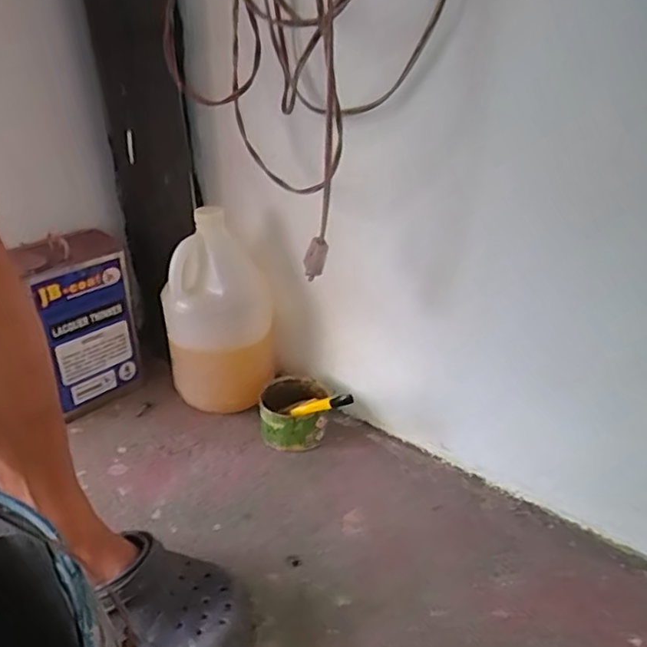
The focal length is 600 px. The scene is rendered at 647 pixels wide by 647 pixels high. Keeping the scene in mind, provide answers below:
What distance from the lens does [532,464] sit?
748mm

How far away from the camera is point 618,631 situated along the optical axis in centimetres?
61.4

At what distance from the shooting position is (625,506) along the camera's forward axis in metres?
0.679

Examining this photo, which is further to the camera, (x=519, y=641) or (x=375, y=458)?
(x=375, y=458)

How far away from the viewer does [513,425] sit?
0.747 metres

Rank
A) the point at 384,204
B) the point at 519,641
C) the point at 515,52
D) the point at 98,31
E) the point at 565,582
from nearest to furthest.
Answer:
the point at 515,52, the point at 519,641, the point at 565,582, the point at 384,204, the point at 98,31

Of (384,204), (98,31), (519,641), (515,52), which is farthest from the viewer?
(98,31)

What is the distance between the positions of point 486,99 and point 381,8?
22.4 cm

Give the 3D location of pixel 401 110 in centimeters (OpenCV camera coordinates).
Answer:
(9.5, -26.3, 73.8)

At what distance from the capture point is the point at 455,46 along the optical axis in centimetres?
63.4

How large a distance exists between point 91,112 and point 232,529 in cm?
67.1

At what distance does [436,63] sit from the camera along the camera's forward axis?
66.9cm

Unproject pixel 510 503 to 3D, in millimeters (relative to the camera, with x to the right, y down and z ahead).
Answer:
(240, 231, 772)

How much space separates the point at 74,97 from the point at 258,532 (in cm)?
69.7

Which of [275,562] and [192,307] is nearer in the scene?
[275,562]

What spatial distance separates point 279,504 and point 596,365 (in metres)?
0.411

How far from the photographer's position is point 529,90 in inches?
18.91

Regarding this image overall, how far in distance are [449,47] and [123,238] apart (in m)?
0.616

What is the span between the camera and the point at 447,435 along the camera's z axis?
0.823 metres

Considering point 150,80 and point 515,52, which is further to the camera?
point 150,80

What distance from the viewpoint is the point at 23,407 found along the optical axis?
1.718 feet

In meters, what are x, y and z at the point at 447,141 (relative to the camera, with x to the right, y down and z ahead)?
(0.136, -0.199, 0.655)

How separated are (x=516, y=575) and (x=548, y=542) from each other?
7.9cm
